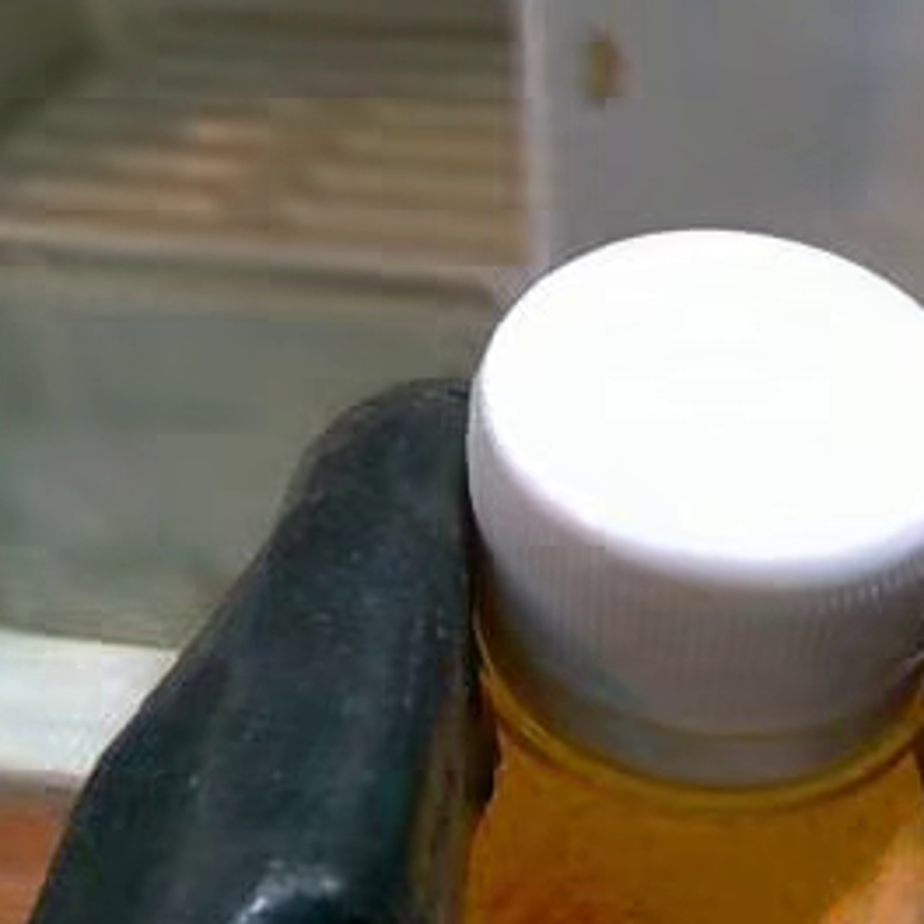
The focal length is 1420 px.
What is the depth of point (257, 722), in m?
0.06
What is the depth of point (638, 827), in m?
0.08
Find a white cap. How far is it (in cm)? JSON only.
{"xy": [726, 449], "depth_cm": 7.3}
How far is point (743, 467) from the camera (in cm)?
7.2
